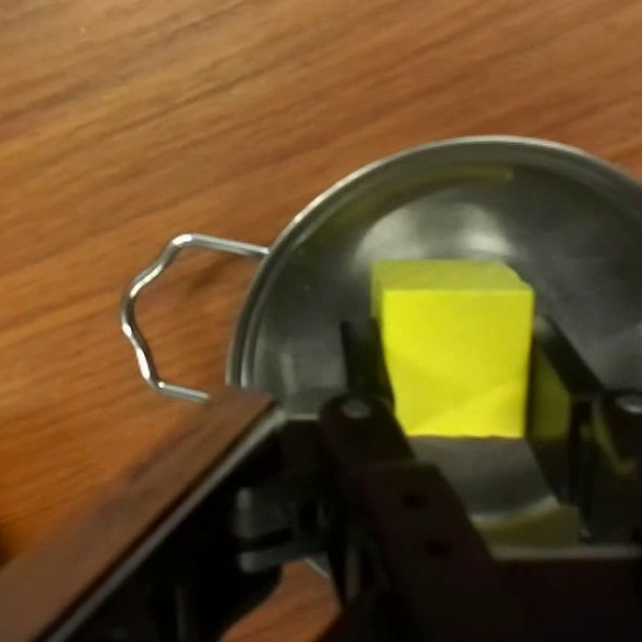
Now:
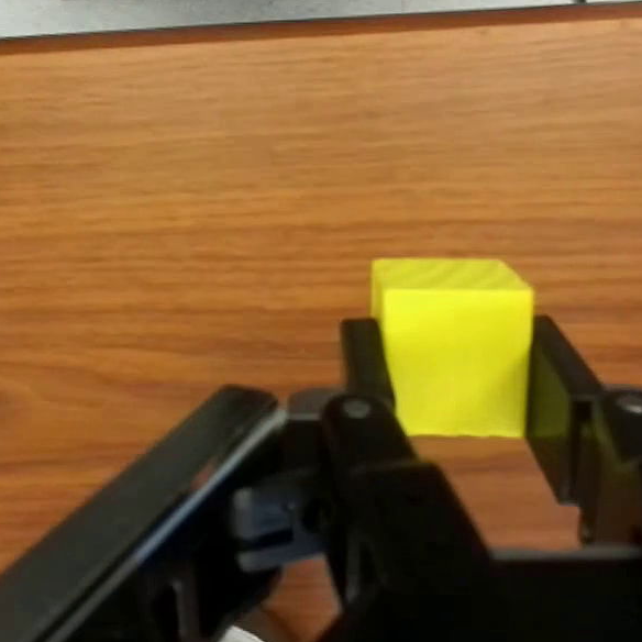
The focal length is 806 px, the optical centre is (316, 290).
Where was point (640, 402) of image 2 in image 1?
on the gripper
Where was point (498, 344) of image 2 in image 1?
moved
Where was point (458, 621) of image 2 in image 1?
on the gripper
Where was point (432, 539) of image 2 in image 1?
on the gripper
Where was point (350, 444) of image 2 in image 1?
on the gripper
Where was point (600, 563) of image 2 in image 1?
on the gripper
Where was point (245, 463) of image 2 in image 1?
on the gripper
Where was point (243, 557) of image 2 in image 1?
on the gripper
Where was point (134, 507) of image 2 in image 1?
on the gripper
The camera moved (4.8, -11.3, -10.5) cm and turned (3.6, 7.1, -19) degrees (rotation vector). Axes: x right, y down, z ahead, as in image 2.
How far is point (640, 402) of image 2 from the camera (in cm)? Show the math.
Same point in image 1: it moves with the camera, so can't triangulate
Depth ≈ 12.9 cm
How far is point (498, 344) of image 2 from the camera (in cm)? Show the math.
Same point in image 1: it moved, so can't triangulate
Depth ≈ 16.1 cm
